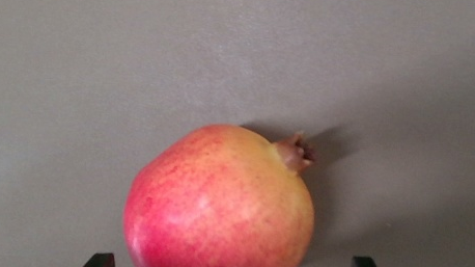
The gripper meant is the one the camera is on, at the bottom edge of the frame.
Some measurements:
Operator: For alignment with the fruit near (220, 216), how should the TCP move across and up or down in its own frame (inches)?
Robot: 0.2 inches to the left / 1.2 inches up
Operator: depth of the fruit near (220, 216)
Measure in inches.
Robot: Approx. 5.4 inches
